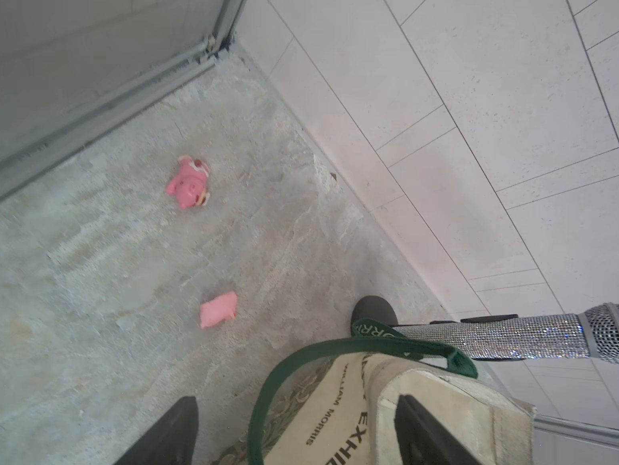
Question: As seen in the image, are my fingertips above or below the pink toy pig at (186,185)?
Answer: below

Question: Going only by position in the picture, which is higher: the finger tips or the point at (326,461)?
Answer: the finger tips

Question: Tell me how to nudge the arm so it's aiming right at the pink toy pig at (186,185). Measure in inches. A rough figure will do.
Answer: 5 inches to the left, 1 inch up

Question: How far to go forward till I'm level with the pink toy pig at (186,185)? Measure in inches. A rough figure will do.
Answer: 9 inches

